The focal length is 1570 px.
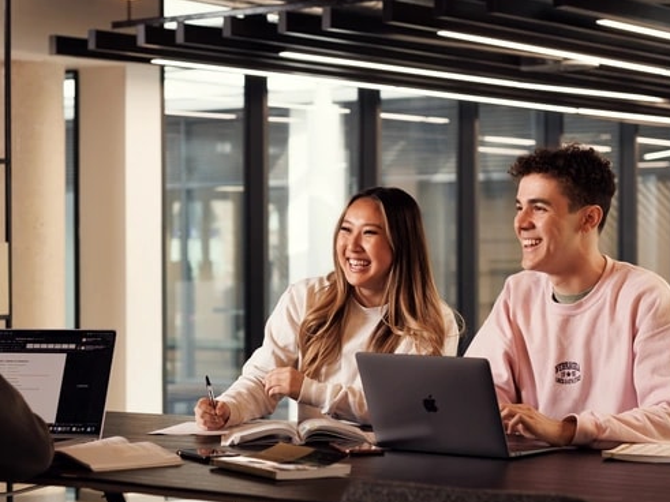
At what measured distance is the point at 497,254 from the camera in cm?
1234

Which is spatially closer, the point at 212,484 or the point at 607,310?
the point at 212,484

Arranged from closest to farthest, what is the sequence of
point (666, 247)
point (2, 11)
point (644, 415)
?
point (644, 415), point (2, 11), point (666, 247)

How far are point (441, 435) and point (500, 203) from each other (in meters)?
9.17

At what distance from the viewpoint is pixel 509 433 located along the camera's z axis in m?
3.73

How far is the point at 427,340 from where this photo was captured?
4.53 meters

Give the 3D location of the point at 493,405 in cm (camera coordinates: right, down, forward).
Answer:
(33, 33, 330)

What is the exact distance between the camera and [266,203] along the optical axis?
1021 cm

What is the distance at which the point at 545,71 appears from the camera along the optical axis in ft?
30.7

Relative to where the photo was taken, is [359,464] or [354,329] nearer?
[359,464]

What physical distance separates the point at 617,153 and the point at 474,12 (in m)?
6.92

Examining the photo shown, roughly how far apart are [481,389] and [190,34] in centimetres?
497

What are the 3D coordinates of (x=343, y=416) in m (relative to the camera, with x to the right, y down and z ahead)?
(0.02, 0.47, 4.44)

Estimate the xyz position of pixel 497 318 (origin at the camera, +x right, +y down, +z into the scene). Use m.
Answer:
(0.43, 0.18, 4.20)

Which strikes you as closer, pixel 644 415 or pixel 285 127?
pixel 644 415

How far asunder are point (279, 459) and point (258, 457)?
5cm

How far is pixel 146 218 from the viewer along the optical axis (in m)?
9.55

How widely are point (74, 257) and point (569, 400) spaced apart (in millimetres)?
6192

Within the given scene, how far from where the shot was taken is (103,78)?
9.49m

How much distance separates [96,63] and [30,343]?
5574 millimetres

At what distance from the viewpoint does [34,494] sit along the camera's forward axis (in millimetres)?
8723

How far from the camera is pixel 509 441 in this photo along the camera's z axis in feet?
12.1

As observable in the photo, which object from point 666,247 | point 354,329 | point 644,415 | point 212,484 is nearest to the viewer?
point 212,484
